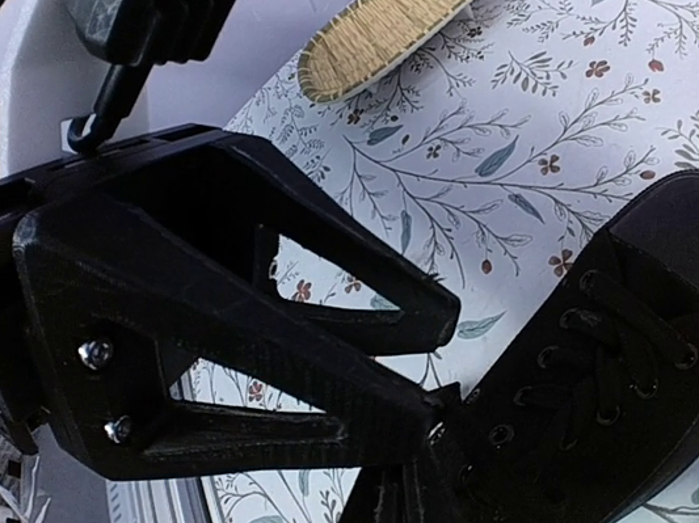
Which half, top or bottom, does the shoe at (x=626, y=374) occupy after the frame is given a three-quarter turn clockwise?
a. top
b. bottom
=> a
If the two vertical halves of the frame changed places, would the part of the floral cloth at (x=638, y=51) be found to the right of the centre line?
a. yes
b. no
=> b
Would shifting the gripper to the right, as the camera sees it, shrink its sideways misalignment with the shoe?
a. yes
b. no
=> a
